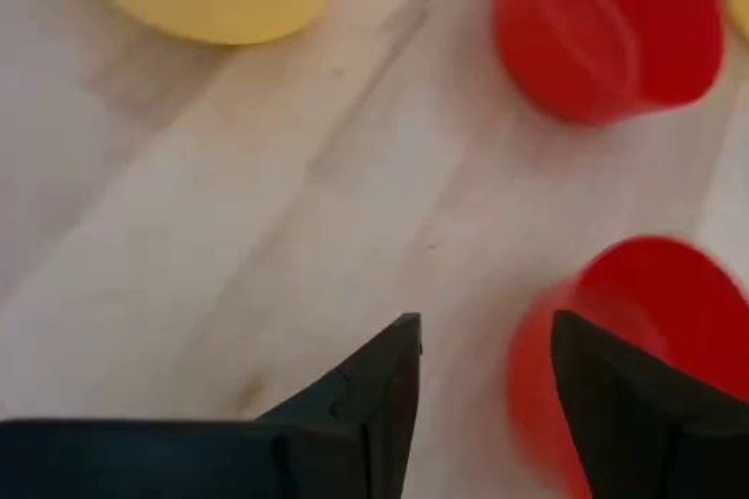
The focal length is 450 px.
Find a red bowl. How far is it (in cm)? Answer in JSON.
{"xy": [610, 60], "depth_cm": 24.5}
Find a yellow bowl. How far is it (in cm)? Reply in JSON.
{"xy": [212, 21], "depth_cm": 14.4}
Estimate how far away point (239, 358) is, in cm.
14.9
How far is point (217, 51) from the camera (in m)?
0.163
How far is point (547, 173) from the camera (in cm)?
21.7
